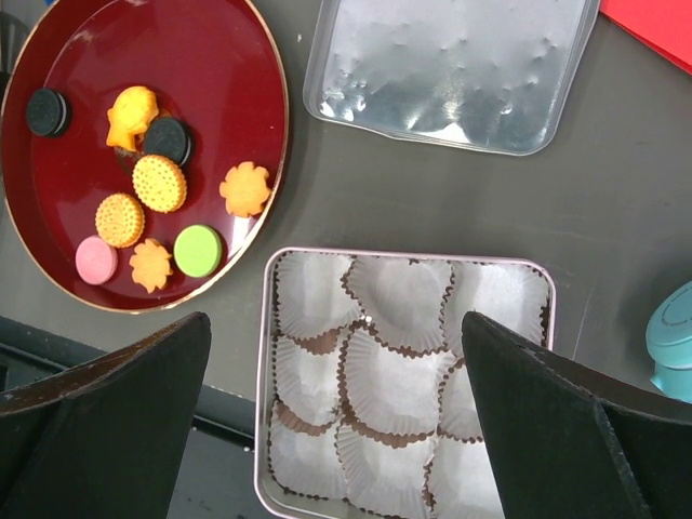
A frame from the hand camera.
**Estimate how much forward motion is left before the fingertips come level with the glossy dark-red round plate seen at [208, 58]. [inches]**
11.2 in

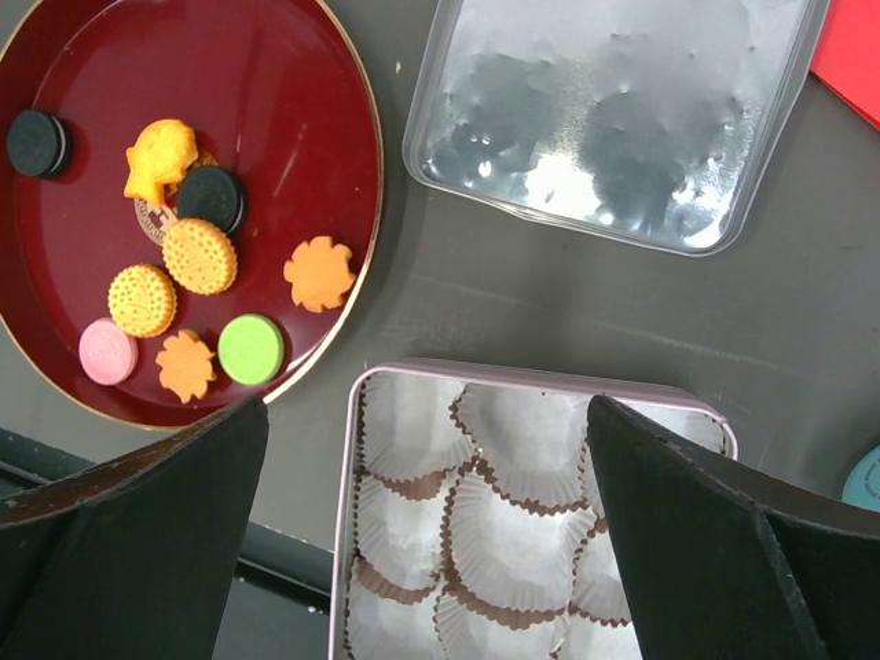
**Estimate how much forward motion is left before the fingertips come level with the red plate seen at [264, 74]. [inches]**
10.2 in

